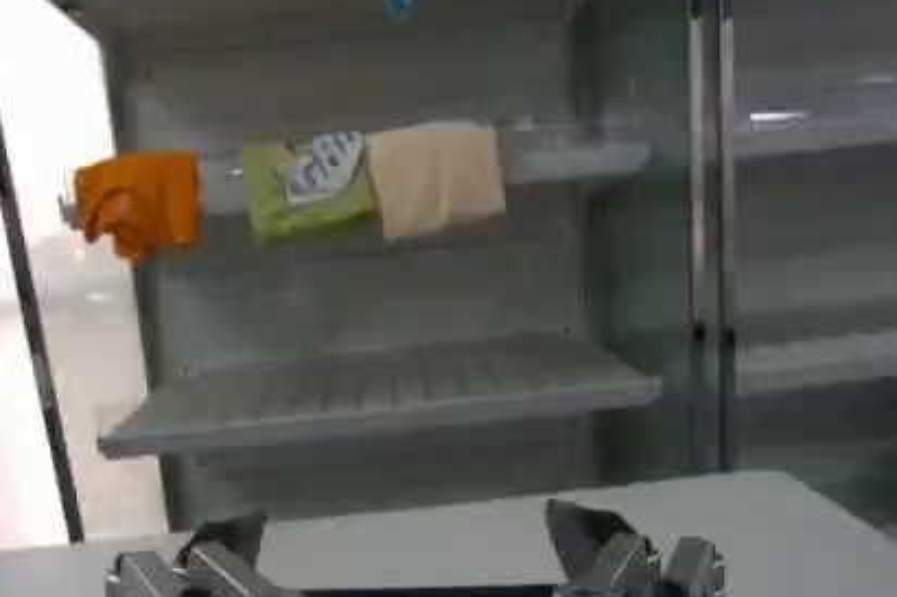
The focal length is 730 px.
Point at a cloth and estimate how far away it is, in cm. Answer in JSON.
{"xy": [434, 160], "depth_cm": 108.0}
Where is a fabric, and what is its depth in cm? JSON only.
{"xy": [307, 176], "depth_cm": 108.1}
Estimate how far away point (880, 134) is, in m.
1.064
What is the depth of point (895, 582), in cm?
43.7
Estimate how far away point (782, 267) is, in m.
1.458
